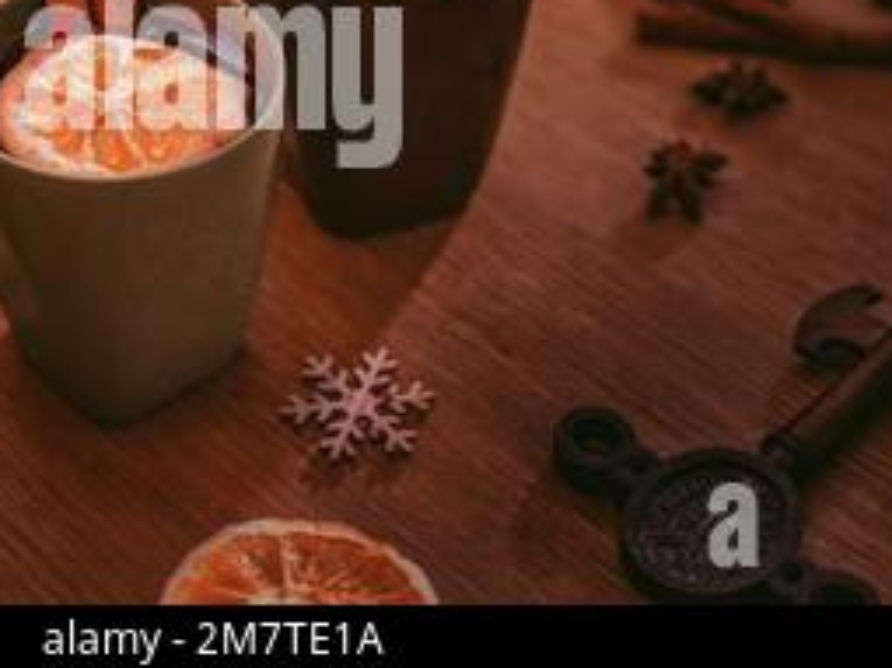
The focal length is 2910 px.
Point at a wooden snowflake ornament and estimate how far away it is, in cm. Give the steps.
Pixel: (358, 407)
Opposite edges: (285, 403), (428, 410)
Size in pixels = √((428 − 285)² + (410 − 403)²) = 143 px
True size ≈ 3.4 cm
Distance = focal length × true size ÷ size in pixels = 2910 × 3.4 ÷ 143 = 69.2 cm
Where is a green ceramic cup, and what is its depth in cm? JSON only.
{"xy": [117, 236], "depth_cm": 63.8}
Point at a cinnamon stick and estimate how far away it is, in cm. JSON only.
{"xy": [760, 19], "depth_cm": 78.8}
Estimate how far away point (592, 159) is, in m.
0.757
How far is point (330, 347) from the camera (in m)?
0.707
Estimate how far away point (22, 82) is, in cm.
66.3
